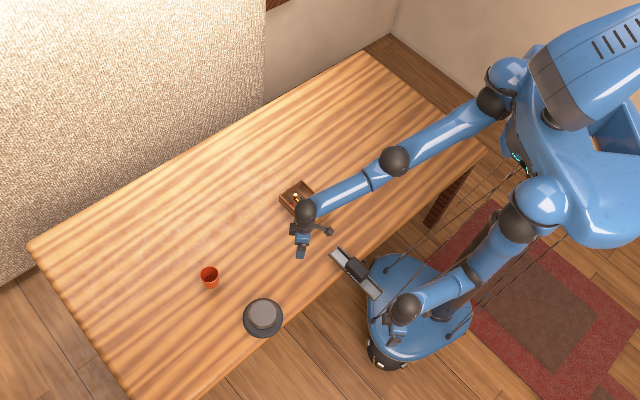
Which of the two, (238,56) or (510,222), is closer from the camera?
(510,222)

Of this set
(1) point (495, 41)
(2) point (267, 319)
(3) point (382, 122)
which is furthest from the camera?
(1) point (495, 41)

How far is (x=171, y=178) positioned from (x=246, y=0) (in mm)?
920

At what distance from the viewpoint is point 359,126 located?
91.40 inches

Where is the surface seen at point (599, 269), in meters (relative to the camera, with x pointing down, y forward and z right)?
(0.433, 2.956, 1.742)

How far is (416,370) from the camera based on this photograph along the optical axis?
2503 millimetres

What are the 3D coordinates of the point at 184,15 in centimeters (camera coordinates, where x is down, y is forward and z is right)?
(-79.6, 204.6, -58.4)

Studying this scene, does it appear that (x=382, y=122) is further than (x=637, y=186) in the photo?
Yes

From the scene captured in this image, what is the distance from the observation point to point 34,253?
71.02 inches

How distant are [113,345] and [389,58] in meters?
2.960

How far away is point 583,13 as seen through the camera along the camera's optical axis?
273.8 cm

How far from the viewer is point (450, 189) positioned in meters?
2.609

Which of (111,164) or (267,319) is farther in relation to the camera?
(111,164)

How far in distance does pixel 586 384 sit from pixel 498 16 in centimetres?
229.8

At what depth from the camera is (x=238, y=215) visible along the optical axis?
1986mm

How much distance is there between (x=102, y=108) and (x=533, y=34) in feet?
8.494

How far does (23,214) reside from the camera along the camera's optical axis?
7.156 ft

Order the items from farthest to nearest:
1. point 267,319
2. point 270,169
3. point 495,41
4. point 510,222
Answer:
point 495,41 → point 270,169 → point 267,319 → point 510,222

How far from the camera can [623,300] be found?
2.860 meters

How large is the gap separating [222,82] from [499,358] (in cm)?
211.1

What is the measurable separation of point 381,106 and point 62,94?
143.6 centimetres

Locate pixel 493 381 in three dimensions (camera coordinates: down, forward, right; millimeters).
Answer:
(963, 2517, 921)

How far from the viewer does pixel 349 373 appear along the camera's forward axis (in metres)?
2.456
